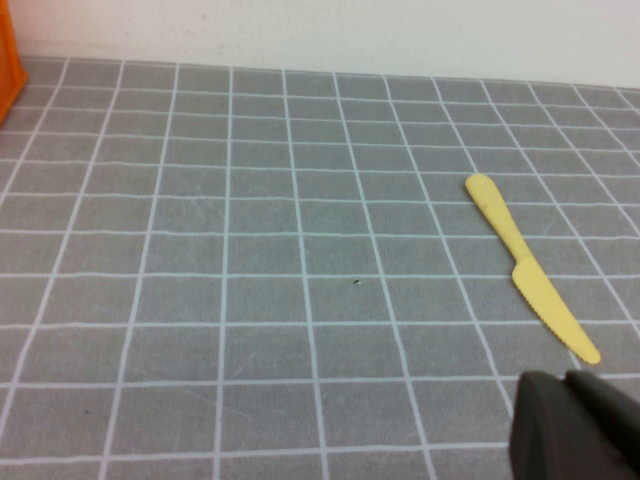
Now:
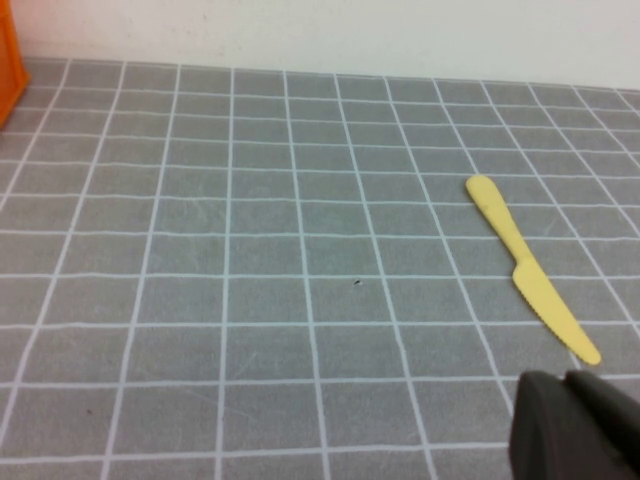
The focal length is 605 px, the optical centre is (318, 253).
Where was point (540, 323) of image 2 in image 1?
[539, 322]
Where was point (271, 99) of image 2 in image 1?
[270, 98]
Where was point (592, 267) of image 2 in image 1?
[592, 266]
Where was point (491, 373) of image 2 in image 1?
[490, 373]
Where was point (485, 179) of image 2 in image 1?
[484, 178]
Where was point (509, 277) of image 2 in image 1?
[508, 276]
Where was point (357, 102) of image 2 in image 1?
[356, 101]
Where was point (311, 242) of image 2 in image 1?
[310, 241]
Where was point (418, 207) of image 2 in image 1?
[417, 206]
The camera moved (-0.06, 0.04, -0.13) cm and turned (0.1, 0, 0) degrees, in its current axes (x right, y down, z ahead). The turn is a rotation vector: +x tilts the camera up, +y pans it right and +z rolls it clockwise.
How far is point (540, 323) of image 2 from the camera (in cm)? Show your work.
Same point in image 1: (539, 322)
Lens distortion: small
Corrected for the turn = (539, 322) rotated by (-0.1, 0, 0) degrees = (539, 323)
Parallax in x = 539 - 540 = -1 px, too small to triangulate
Depth by eye ~ 39.1 cm
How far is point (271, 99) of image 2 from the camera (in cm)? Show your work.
Same point in image 1: (270, 98)
Lens distortion: small
Corrected for the turn = (270, 98) rotated by (-0.1, 0, 0) degrees = (270, 99)
Parallax in x = 270 - 271 = -1 px, too small to triangulate
Depth by eye ~ 57.0 cm
